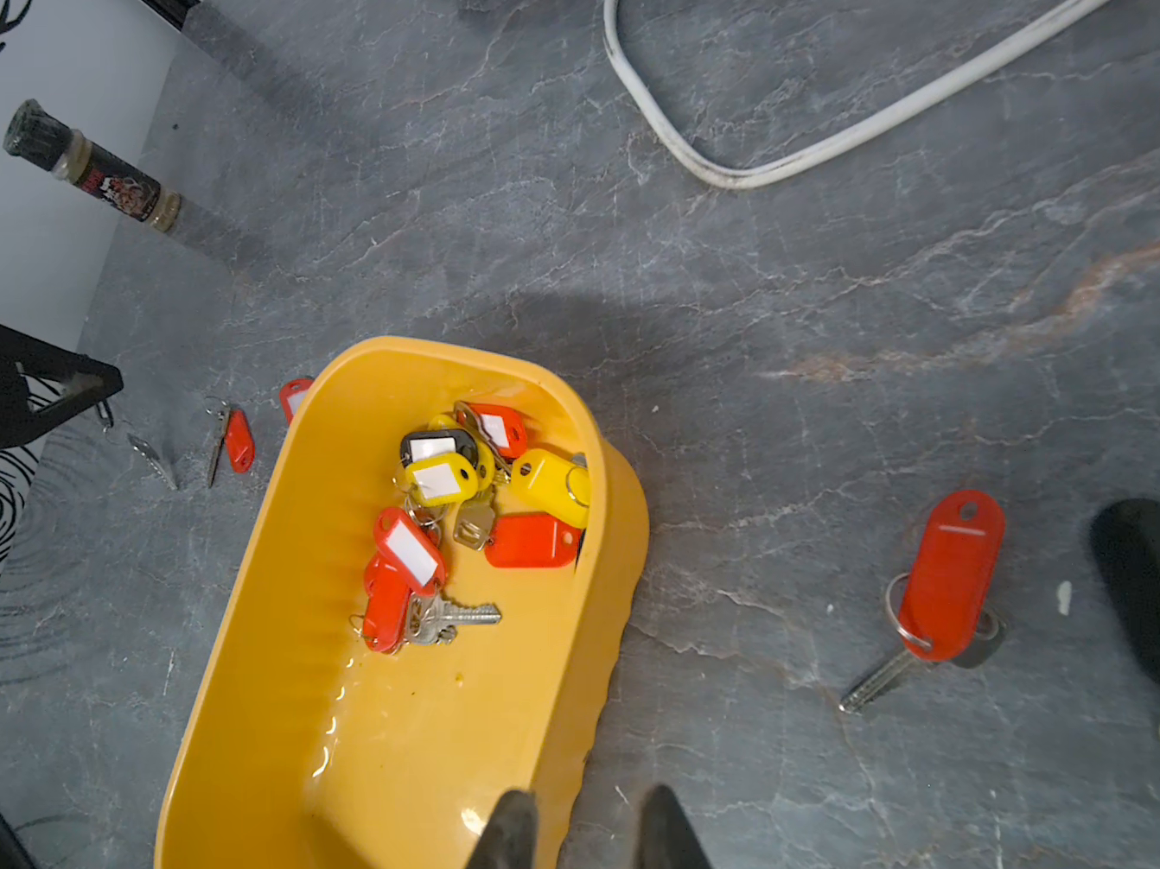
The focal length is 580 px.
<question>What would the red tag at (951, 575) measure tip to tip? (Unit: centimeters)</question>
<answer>Approx. 4.9 centimeters</answer>
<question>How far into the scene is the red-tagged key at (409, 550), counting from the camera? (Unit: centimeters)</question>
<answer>Approx. 27.5 centimeters</answer>
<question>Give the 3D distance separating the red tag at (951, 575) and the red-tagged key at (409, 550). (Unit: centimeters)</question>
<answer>Approx. 21.7 centimeters</answer>
